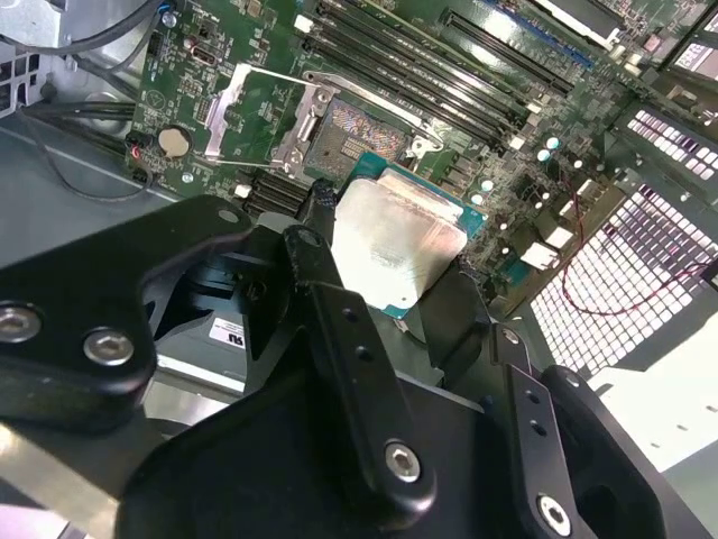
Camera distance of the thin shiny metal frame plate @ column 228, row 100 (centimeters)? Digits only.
24.3
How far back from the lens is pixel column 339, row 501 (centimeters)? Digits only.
6.1
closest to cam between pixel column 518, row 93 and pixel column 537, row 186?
pixel column 518, row 93
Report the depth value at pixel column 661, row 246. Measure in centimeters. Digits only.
24.6
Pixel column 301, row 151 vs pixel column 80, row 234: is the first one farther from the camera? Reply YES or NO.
YES
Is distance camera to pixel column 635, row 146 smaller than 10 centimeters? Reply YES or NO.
NO
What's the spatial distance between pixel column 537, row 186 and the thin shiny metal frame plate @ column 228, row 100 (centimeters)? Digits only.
21.4
